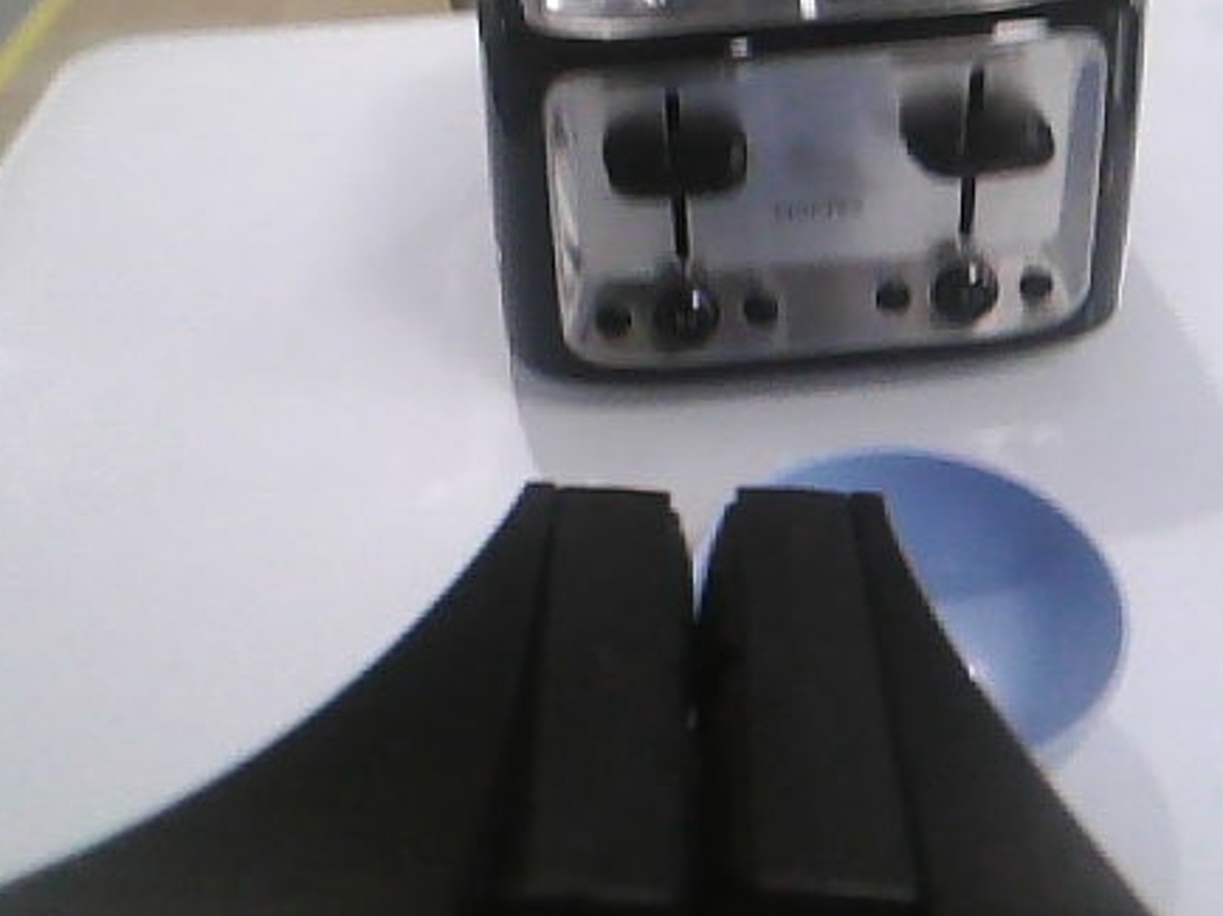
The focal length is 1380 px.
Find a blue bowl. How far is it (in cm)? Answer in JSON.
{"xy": [1024, 590], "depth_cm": 47.1}
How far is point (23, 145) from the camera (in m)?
0.791
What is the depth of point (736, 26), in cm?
49.8
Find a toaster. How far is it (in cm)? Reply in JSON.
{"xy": [810, 69], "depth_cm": 50.5}
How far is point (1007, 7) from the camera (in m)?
0.502
